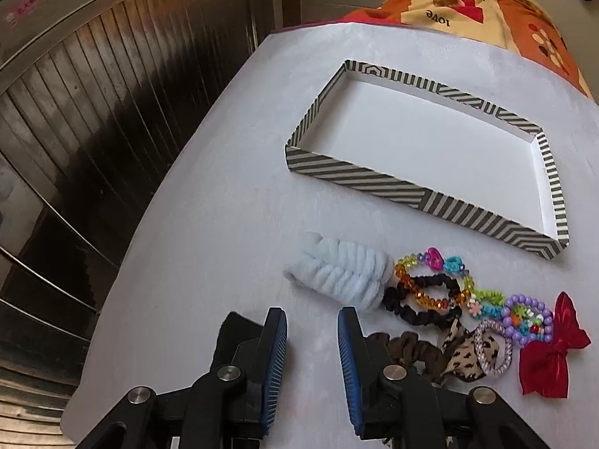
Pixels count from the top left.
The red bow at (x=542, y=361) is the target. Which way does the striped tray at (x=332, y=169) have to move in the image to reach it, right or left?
right
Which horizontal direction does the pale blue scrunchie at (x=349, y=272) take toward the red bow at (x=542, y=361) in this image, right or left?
right
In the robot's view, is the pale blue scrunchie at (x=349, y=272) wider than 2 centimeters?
Yes
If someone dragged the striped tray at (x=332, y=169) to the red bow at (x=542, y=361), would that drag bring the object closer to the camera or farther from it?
closer
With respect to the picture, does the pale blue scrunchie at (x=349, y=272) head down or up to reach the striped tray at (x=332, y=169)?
up
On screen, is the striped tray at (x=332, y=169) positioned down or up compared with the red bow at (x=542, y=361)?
up
